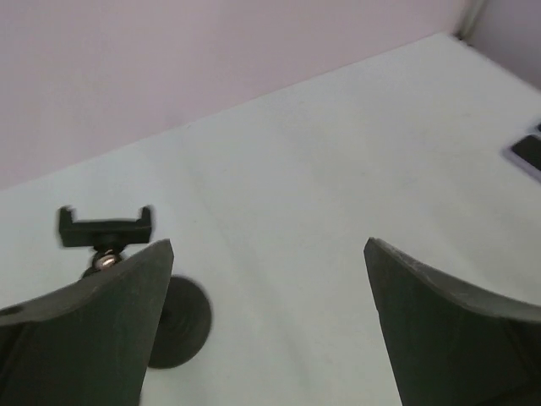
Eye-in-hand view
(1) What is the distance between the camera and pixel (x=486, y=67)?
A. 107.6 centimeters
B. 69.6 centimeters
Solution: B
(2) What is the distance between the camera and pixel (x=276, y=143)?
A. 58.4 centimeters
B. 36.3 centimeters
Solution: A
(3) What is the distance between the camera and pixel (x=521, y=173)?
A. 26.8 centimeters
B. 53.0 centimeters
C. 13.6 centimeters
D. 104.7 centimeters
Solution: B
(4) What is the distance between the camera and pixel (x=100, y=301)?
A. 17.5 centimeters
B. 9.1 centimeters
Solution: B
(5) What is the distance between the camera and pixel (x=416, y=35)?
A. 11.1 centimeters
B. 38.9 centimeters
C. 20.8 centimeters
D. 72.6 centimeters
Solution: D
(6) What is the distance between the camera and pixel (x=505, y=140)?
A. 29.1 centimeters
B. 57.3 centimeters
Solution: B
